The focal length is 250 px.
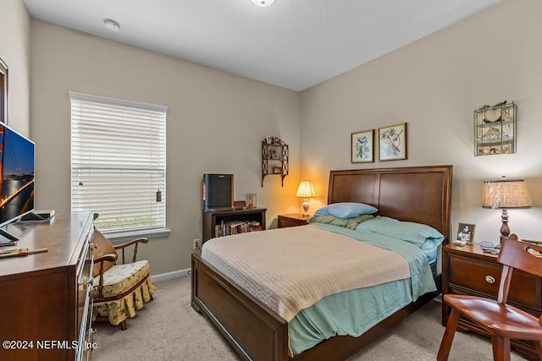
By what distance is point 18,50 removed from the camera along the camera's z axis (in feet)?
6.84

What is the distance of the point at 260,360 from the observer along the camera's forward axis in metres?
1.51

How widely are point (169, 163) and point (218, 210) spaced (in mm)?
879

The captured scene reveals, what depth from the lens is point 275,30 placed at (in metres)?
2.69

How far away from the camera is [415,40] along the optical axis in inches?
114

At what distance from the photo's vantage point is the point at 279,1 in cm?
225

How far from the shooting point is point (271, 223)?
4.26 meters

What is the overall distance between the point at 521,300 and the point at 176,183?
3495mm

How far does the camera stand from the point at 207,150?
3555mm

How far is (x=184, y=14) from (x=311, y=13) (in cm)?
123

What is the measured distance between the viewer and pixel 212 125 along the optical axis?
142 inches

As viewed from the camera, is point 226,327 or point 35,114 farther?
point 35,114

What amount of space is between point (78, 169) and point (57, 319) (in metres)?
2.42

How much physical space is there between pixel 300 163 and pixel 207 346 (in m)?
3.24

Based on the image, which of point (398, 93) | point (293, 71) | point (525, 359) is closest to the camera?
point (525, 359)

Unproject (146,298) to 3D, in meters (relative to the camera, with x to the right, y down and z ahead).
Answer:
(-1.24, 1.17, 2.48)

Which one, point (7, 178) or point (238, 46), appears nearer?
point (7, 178)

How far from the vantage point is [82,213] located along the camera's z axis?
2.24m

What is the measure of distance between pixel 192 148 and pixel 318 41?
81.6 inches

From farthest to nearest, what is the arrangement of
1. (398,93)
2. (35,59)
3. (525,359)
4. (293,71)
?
(293,71) > (398,93) > (35,59) > (525,359)

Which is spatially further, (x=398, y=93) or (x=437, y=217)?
(x=398, y=93)

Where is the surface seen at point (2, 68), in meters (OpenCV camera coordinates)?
(-1.87, -0.78, 1.74)

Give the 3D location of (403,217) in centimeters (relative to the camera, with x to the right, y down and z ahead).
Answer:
(153, 43, 290)
